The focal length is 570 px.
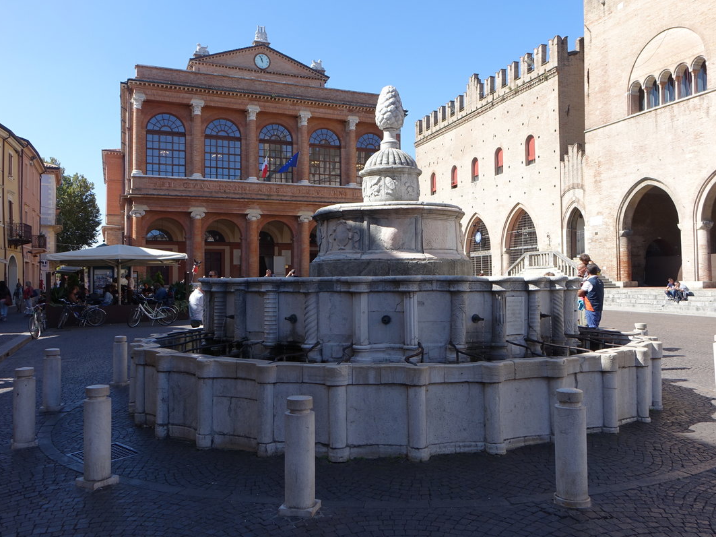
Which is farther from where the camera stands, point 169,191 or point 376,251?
point 169,191

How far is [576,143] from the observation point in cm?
2995

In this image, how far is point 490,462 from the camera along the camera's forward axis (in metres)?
4.78

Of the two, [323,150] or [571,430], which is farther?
[323,150]

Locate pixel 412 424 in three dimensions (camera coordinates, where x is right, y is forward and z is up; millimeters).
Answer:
(463, 4835, -1326)

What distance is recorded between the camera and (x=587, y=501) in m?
3.90

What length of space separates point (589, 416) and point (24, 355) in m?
11.6

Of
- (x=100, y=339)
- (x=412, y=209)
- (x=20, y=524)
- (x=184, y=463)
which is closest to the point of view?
(x=20, y=524)

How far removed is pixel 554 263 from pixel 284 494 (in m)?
25.3

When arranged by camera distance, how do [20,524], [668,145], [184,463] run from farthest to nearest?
[668,145], [184,463], [20,524]

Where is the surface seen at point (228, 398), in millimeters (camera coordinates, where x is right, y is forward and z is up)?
(-1199, 5246, -1198)

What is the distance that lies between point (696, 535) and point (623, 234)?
83.5 ft

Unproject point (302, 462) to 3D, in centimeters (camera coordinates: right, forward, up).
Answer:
(-37, 382, -130)

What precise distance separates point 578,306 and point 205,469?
29.3ft

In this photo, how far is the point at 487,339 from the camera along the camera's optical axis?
6531mm

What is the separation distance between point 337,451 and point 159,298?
16.6 meters

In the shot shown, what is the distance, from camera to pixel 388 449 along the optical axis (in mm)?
4928

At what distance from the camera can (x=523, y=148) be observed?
108 feet

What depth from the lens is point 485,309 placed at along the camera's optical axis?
21.4 ft

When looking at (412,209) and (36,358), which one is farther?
(36,358)

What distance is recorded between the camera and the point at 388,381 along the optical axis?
16.0ft

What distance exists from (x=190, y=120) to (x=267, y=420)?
32007 mm

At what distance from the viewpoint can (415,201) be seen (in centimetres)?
816
